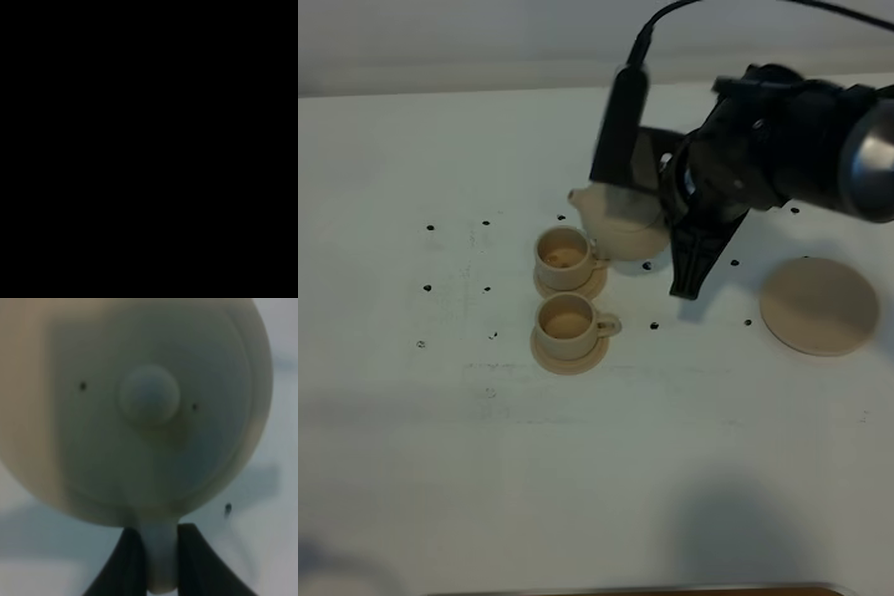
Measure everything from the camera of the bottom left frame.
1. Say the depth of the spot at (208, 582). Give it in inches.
3 inches.
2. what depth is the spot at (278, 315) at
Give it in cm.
25 centimetres.
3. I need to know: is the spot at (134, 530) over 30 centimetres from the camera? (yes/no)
No.
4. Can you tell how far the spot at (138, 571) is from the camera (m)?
0.09 metres.
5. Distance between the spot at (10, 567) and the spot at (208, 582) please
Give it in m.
0.15 metres.
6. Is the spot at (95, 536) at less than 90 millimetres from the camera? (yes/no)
No.
